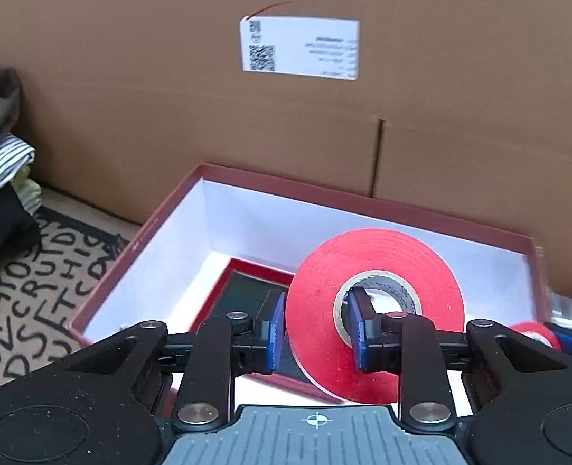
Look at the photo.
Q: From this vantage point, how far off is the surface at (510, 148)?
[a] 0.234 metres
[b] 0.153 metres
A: a
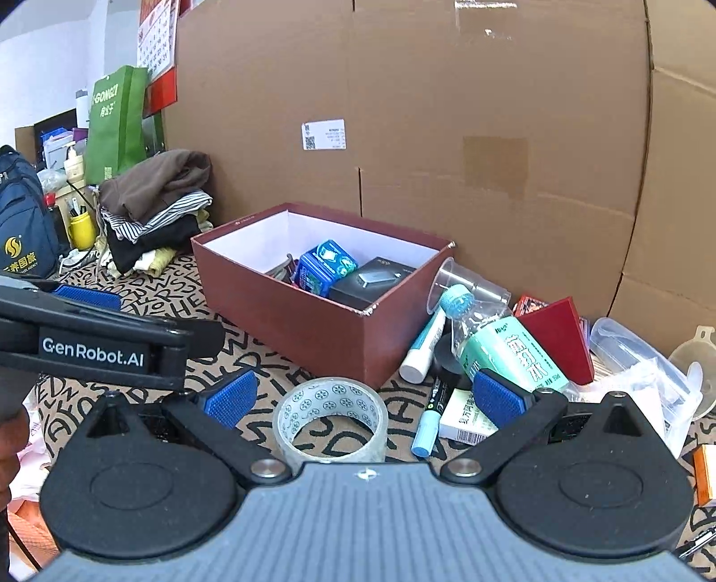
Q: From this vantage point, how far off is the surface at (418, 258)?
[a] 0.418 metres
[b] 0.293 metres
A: a
